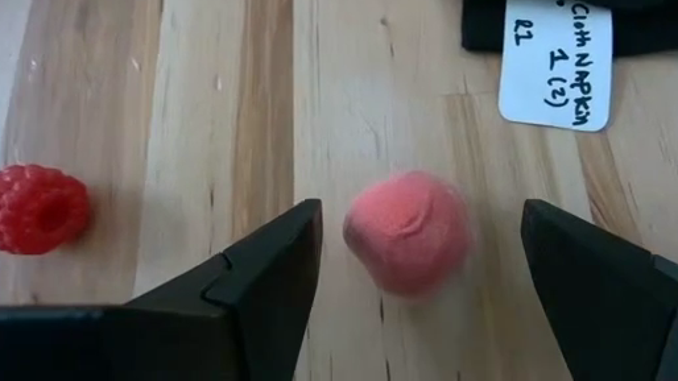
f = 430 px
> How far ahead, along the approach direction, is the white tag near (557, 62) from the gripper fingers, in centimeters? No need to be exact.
~4 centimeters
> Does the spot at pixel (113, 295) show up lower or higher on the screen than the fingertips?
Lower
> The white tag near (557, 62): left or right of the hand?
Right
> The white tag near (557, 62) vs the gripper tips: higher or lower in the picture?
Higher
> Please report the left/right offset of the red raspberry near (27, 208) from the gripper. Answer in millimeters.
Left 101 millimeters
